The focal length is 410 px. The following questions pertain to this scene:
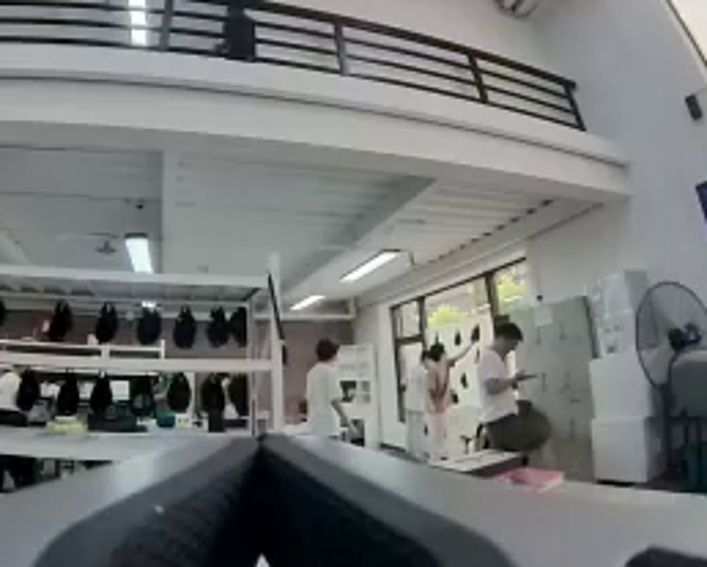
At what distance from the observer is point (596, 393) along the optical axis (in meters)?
3.484

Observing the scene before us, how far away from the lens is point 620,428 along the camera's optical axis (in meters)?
3.240

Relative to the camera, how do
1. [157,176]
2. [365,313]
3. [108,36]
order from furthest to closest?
1. [365,313]
2. [157,176]
3. [108,36]

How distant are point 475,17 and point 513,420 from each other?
4027 millimetres

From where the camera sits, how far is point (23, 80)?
64.56 inches

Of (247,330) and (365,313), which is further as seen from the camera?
(365,313)

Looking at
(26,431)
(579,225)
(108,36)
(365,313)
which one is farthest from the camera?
(365,313)

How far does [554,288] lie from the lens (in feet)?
14.727

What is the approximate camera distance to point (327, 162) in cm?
259.6

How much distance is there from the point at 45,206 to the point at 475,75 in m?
4.156

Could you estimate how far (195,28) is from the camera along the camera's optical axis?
2477 mm

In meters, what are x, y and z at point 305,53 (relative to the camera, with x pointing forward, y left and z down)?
(2.822, 0.303, -1.723)

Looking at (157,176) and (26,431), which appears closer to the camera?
(26,431)

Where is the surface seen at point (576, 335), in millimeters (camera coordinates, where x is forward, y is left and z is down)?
(3791, -2066, 497)

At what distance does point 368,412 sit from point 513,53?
6.030 metres

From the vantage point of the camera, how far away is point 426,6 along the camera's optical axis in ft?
12.277

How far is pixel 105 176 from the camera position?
2810 millimetres

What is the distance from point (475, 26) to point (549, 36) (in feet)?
3.375

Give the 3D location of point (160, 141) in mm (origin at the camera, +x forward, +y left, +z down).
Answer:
(2065, 1066, -803)

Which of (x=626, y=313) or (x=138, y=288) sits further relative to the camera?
(x=626, y=313)

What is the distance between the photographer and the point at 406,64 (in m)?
3.172

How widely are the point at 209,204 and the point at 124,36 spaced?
5.245 feet

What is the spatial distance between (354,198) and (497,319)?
9.636ft
